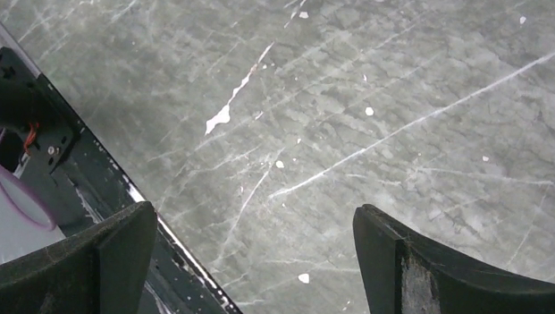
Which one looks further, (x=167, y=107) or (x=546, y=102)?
(x=167, y=107)

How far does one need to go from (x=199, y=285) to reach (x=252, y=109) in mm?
187

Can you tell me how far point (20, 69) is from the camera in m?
0.516

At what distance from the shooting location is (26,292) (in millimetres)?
69

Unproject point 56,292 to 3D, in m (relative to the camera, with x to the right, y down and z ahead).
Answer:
(-0.046, 0.028, 0.078)

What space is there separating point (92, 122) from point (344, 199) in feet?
1.054

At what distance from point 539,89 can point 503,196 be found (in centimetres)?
8.4

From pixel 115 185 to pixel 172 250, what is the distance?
0.349ft

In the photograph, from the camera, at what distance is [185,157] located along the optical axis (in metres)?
0.411

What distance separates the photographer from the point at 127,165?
442 millimetres

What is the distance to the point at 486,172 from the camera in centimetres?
30.1

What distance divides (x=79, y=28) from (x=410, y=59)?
40.5 centimetres

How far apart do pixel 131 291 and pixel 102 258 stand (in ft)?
0.086

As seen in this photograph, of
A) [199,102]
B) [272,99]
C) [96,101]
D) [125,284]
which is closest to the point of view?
[125,284]

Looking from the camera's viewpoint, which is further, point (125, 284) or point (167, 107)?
point (167, 107)

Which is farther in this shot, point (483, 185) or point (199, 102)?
point (199, 102)

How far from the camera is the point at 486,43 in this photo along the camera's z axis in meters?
0.305

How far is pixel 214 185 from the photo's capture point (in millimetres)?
395

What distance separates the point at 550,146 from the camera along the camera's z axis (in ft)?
0.936

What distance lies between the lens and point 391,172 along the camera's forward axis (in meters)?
0.328

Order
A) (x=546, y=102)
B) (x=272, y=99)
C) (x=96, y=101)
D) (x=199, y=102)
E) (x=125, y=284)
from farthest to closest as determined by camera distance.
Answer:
1. (x=96, y=101)
2. (x=199, y=102)
3. (x=272, y=99)
4. (x=546, y=102)
5. (x=125, y=284)

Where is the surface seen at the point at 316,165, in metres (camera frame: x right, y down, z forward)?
(0.035, 0.008, 0.354)

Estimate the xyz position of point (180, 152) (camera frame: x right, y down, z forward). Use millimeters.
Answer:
(-103, -5, 413)
